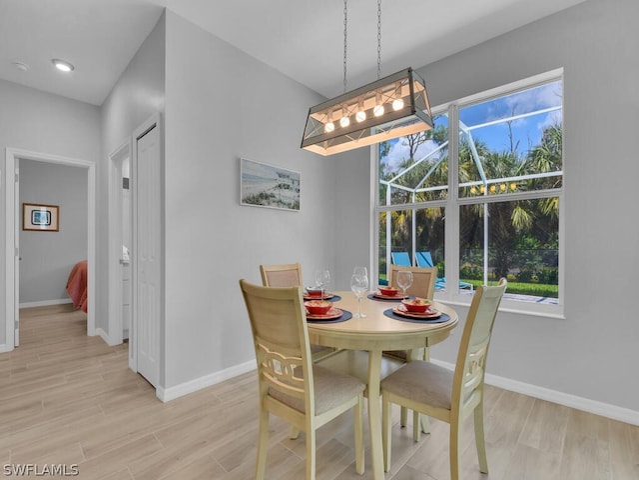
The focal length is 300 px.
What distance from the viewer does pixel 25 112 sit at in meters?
3.36

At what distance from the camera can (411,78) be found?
1.68 metres

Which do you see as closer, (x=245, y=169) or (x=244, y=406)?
(x=244, y=406)

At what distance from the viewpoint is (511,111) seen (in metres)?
2.70

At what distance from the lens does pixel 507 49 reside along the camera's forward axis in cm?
259

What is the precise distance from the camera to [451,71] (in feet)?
9.60

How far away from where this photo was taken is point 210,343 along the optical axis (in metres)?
2.59

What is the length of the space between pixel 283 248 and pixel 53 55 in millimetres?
2821

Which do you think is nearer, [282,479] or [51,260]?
[282,479]

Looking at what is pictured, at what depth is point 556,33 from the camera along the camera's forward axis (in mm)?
2354

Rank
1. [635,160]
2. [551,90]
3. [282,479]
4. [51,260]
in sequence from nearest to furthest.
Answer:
[282,479] → [635,160] → [551,90] → [51,260]

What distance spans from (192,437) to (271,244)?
1.73 m

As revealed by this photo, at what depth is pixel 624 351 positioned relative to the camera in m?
2.06

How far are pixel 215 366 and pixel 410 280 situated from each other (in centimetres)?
182

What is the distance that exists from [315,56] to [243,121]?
0.96 metres

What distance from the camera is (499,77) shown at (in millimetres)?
2639

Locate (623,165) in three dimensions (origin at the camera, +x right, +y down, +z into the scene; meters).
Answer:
(2.09, -0.51, 2.09)

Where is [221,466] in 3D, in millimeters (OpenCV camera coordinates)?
(-528, 1215, 1633)

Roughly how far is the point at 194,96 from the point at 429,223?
97.5 inches

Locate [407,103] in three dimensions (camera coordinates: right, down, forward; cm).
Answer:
(50, -77, 171)

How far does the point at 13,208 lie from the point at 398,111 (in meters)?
4.11

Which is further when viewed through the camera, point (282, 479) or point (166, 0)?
point (166, 0)

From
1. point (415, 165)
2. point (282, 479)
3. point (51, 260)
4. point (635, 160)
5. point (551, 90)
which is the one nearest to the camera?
point (282, 479)
